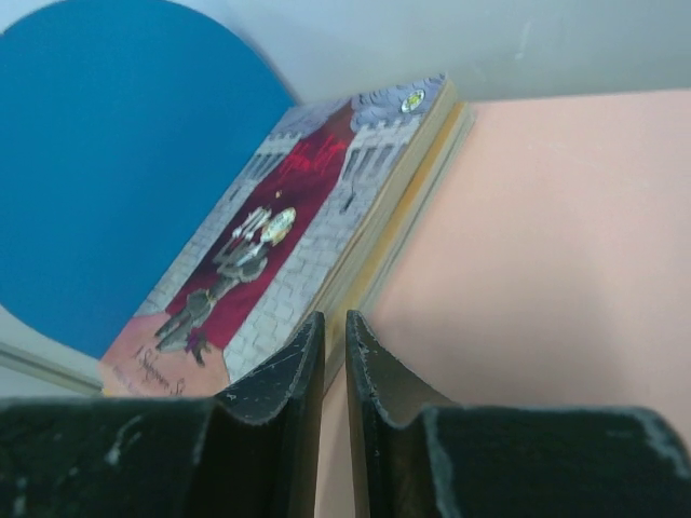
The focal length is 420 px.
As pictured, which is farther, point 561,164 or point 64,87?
point 64,87

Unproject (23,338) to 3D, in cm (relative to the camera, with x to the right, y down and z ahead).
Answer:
(-56.7, 13.3, 73.5)

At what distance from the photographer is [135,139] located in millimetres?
221

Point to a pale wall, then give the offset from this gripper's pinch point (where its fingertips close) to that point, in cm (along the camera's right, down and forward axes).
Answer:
(432, 38), offset (5.2, -14.5, 8.4)

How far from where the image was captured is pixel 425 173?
18.1 cm

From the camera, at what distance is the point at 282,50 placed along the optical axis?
0.262 metres

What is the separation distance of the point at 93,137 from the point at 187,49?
0.073 m

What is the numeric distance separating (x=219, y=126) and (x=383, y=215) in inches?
5.29

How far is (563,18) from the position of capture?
0.208 metres

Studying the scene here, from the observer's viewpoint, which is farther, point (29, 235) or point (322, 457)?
point (29, 235)

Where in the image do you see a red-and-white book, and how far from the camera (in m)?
(292, 216), 0.200 m

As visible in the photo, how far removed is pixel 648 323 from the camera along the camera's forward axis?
0.375ft

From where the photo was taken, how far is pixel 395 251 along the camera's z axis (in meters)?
0.175

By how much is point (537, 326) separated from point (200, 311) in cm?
14.5

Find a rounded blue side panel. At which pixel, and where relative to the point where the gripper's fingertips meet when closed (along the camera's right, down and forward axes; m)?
[97,162], offset (-0.121, -0.070, 0.061)

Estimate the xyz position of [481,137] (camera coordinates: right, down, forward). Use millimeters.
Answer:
(61, -56, 189)

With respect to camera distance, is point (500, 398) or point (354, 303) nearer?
point (500, 398)

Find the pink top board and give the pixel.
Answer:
[539, 239]

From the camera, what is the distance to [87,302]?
0.218 meters

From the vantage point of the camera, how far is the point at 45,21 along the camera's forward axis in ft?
0.619

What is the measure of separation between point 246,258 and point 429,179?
9.2 cm
